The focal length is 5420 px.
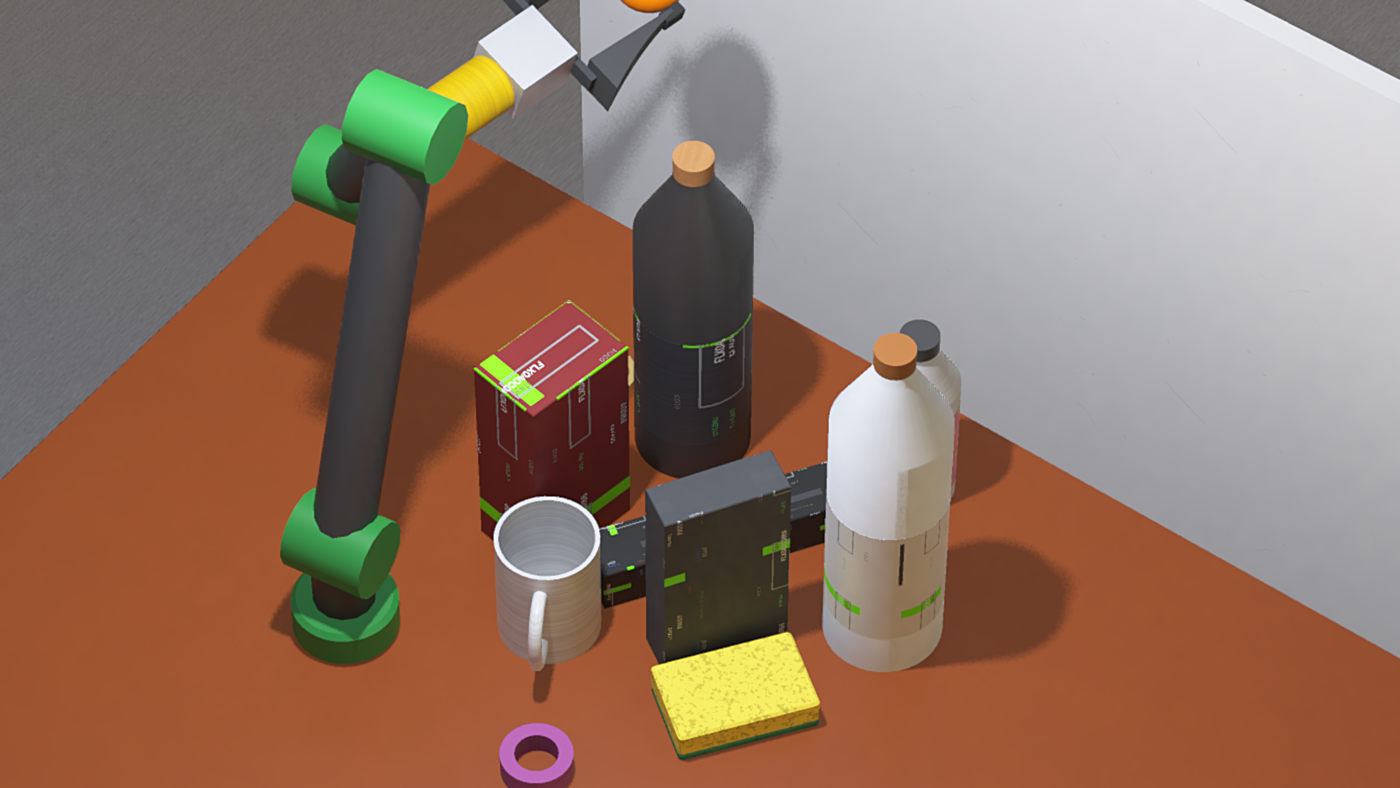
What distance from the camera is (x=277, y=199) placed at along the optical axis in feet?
16.745

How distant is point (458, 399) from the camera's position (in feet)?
13.468

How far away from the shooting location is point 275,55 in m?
5.223

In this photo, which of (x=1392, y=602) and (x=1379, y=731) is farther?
(x=1392, y=602)

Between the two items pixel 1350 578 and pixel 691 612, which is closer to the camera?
pixel 691 612

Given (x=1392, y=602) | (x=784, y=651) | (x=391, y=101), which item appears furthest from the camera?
(x=1392, y=602)

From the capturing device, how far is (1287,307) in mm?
4183

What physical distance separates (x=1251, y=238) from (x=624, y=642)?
599 millimetres

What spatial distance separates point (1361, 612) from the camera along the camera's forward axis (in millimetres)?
4380

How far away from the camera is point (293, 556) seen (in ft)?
12.731

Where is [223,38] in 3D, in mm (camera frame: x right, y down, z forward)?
(-461, -344, 5238)

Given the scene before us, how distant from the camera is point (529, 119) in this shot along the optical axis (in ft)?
16.964

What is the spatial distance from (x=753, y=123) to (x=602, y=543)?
24.13 inches

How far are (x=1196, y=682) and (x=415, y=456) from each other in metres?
0.612

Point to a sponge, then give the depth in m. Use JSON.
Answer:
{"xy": [735, 696], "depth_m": 3.892}

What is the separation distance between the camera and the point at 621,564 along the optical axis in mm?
3953

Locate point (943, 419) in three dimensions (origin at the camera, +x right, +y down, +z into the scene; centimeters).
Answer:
(17.0, 1.8, 377.4)

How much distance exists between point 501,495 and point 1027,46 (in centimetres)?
56.6
